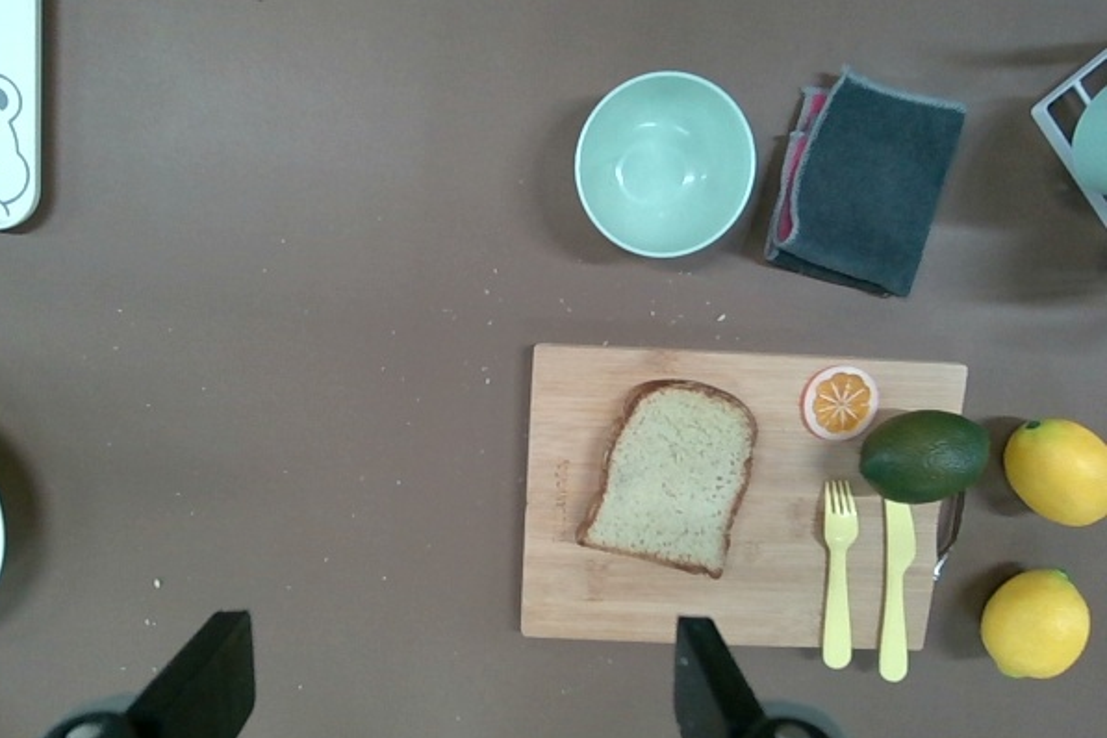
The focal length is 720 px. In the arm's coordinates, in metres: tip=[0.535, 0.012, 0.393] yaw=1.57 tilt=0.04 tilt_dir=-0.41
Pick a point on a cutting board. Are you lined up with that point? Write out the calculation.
Cutting board: pixel (581, 592)
Going straight down, the gripper lands at: (507, 371)
Gap right in the picture ≈ 0.057 m
Gap up in the picture ≈ -0.178 m
Picture right, in the arm's axes = (cos(yaw), sin(yaw)) = (cos(1.57), sin(1.57)) = (0.001, 1.000)
Picture up, in the arm's axes = (-sin(yaw), cos(yaw)) = (-1.000, 0.001)
Move = gap right × picture right + gap up × picture up = 0.057 × (0.001, 1.000) + (-0.178) × (-1.000, 0.001) = (0.178, 0.057) m
Target = tip + move = (0.535, 0.012) + (0.178, 0.057) = (0.713, 0.069) m
Length of the move = √(0.178² + 0.057²) = 0.187 m
Lined up (within 0.02 m)? 0.187 ≥ 0.02, so no
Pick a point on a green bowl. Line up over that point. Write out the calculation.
Green bowl: pixel (668, 151)
Going straight down, the gripper lands at: (507, 371)
Gap right in the picture ≈ 0.117 m
Gap up in the picture ≈ 0.161 m
Picture right, in the arm's axes = (cos(yaw), sin(yaw)) = (cos(1.57), sin(1.57)) = (0.001, 1.000)
Picture up, in the arm's axes = (-sin(yaw), cos(yaw)) = (-1.000, 0.001)
Move = gap right × picture right + gap up × picture up = 0.117 × (0.001, 1.000) + 0.161 × (-1.000, 0.001) = (-0.161, 0.117) m
Target = tip + move = (0.535, 0.012) + (-0.161, 0.117) = (0.374, 0.129) m
Length of the move = √((-0.161)² + 0.117²) = 0.199 m
Lined up to begin with (within 0.02 m)? 0.199 ≥ 0.02, so no
